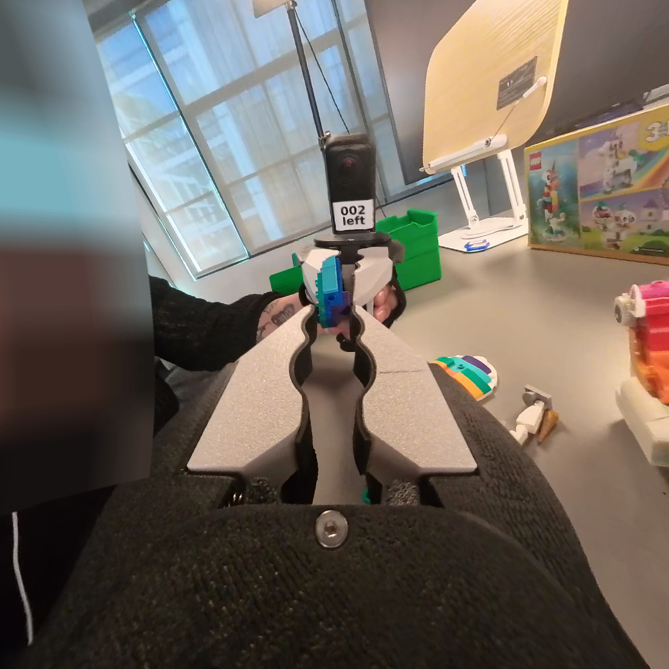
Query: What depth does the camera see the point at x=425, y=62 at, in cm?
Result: 119.8 centimetres.
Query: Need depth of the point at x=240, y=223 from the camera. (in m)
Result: 2.885 metres.
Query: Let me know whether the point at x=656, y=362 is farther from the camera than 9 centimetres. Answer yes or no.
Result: Yes.
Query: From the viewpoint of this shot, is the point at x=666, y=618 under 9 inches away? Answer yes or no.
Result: Yes.
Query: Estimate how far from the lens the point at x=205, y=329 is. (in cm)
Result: 41.7 centimetres.
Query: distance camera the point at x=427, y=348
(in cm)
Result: 30.3 centimetres.
